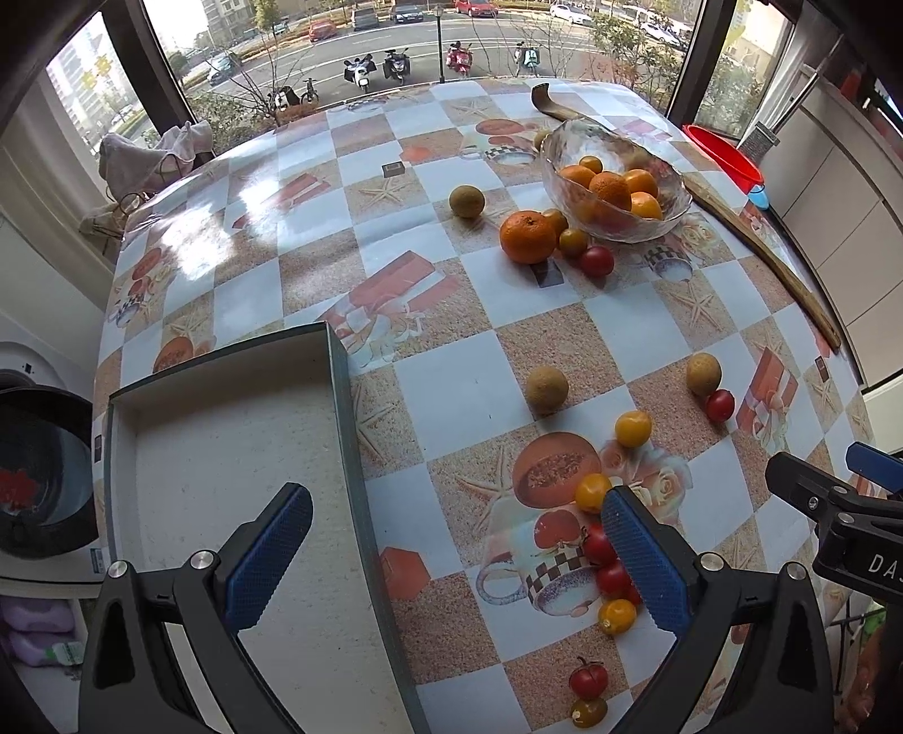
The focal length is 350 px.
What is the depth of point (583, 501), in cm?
16.8
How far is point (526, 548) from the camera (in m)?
0.17
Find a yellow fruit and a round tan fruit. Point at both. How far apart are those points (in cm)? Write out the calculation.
Yellow fruit: pixel (635, 424), depth: about 17.6 cm
Round tan fruit: pixel (547, 383), depth: about 18.0 cm
Difference across the image: about 5.7 cm
Depth difference = 18.0 - 17.6 = 0.4 cm
Distance = sqrt(difference across the image^2 + depth difference^2) = sqrt(5.7^2 + 0.4^2) = 5.7 cm
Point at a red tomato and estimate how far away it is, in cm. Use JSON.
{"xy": [597, 546], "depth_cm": 15.3}
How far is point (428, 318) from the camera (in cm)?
22.0
